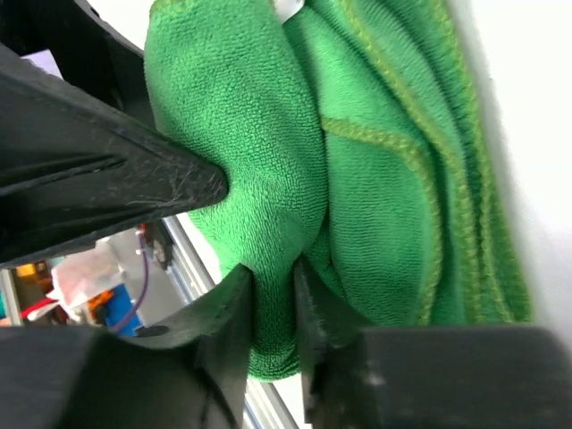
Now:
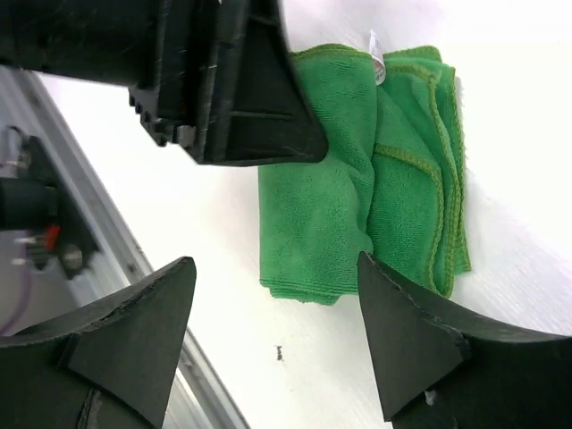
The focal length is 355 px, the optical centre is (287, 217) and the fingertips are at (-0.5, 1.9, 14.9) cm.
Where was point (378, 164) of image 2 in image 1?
[328, 148]
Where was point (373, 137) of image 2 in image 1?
[308, 107]
